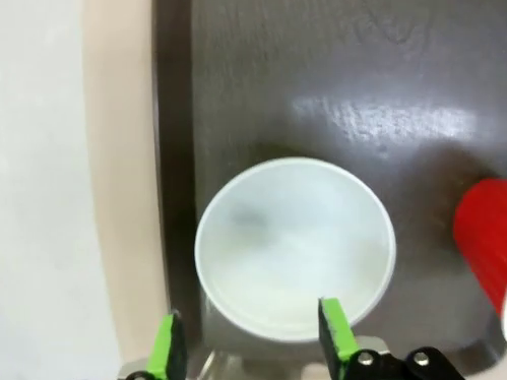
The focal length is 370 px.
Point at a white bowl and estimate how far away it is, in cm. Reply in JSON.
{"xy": [295, 233], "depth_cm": 24.3}
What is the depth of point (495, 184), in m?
0.203
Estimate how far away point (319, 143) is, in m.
0.233
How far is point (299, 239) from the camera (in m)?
0.244
